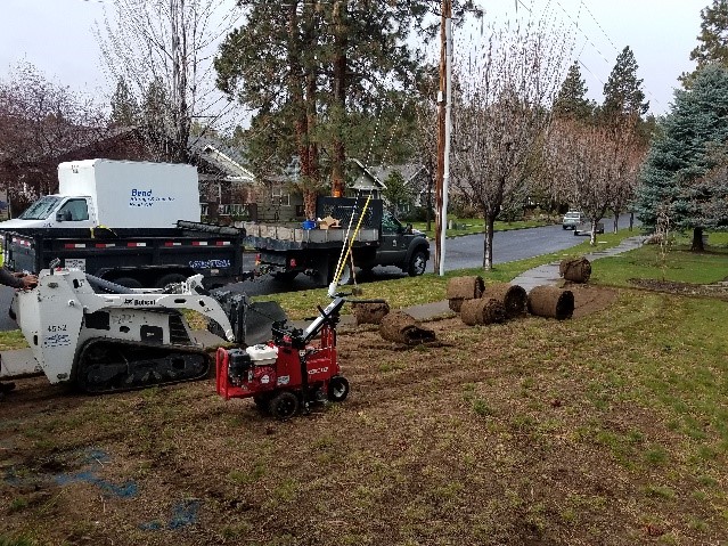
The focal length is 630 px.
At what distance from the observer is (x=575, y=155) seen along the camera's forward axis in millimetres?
35375

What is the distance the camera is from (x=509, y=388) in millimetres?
8805

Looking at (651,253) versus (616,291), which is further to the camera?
(651,253)

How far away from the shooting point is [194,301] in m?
8.30

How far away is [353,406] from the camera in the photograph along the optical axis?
7.89 m

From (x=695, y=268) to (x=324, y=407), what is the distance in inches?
763

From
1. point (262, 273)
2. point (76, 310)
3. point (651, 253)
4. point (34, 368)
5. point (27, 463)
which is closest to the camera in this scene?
point (27, 463)

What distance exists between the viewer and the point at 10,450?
21.0ft

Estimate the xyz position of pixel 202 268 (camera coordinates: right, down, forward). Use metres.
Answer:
(-3.79, -0.11, 14.73)

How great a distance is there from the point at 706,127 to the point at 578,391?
960 inches

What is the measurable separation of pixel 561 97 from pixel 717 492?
655 inches

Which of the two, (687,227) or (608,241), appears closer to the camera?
(687,227)

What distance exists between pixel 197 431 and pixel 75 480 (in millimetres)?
1444

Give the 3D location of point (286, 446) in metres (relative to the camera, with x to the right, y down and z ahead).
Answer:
(-0.81, 1.82, 6.61)

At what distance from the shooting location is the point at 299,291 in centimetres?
1686

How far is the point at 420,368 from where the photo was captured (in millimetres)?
9625

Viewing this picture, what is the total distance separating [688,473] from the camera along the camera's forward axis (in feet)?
20.8

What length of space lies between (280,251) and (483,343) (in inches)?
300

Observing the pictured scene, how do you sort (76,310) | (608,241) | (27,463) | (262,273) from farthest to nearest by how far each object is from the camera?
(608,241) → (262,273) → (76,310) → (27,463)

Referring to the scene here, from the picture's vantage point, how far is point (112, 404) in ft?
25.5

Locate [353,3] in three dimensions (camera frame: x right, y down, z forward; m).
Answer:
(-0.45, -11.71, 27.39)

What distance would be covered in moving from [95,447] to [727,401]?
803 centimetres
